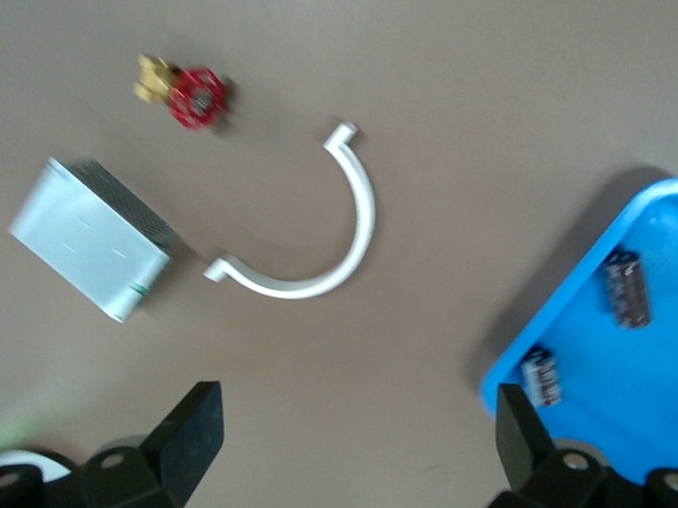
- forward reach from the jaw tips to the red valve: 226 mm
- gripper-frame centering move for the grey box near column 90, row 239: left 267 mm, then up 32 mm
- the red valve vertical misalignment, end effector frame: up 152 mm
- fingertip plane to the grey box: 268 mm
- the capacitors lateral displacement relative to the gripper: right 147 mm
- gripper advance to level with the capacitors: 242 mm
